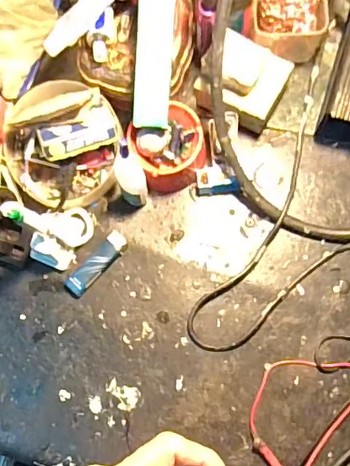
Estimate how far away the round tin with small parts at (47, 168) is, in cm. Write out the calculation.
Edge pixels: (62, 79), (62, 210)
Real span ≈ 14.3 cm
Apparent span = 210 - 79 = 131 px
Focal length ≈ 490 px
Depth = focal length · real span / apparent span = 490 · 14.3 / 131 = 53.5 cm
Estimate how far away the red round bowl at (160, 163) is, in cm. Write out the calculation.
Edge pixels: (131, 124), (162, 195)
Real span ≈ 8.4 cm
Apparent span = √((162 - 131)² + (195 - 124)²) = 77 px
Depth = focal length · real span / apparent span = 490 · 8.4 / 77 = 53.5 cm
